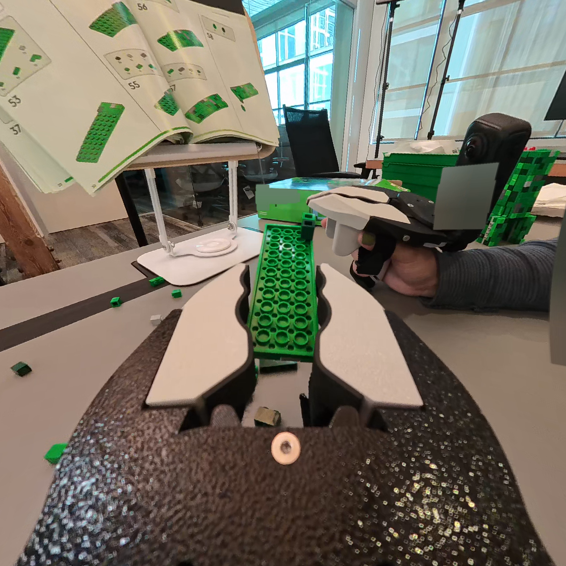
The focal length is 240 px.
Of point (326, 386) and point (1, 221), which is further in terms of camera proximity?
point (1, 221)

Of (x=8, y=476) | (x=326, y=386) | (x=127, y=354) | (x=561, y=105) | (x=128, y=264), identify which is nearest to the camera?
(x=326, y=386)

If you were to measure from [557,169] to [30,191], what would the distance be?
13.357 feet

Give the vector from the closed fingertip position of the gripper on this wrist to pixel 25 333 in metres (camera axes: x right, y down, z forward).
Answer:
(-0.277, 0.063, 0.111)

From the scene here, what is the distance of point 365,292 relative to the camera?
0.339ft

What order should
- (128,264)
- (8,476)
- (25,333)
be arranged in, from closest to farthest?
1. (8,476)
2. (25,333)
3. (128,264)

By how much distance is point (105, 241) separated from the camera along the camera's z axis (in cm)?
249.0

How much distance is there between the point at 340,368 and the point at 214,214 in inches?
132.68

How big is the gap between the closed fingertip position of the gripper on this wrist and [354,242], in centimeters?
12.3

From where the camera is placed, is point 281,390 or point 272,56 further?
point 272,56

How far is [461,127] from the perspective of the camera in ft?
10.773

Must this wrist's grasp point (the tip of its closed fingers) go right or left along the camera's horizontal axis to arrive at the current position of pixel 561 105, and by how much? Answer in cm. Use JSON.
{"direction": "right", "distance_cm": 214.8}

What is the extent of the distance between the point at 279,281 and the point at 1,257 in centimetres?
337.4

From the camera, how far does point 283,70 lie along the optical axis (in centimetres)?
465.8

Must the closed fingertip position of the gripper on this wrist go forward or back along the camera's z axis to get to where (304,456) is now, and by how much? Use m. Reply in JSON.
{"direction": "back", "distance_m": 0.095}

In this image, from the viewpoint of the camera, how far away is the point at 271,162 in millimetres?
3617

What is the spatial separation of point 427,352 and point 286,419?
12.6 cm

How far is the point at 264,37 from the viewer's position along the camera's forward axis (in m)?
4.609

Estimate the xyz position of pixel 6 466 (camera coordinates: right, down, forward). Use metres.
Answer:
(-0.172, 0.114, 0.148)

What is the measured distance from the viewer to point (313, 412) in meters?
0.167

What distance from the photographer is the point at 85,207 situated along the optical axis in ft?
9.764

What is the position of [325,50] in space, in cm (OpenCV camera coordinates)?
(71.5, -392.9, 401.4)

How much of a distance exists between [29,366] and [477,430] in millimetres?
324

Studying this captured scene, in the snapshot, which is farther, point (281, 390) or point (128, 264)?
point (128, 264)

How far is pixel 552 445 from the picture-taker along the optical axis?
148 mm

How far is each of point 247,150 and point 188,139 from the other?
10.4 cm

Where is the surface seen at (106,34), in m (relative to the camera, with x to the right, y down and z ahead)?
(-0.173, -0.243, 0.232)
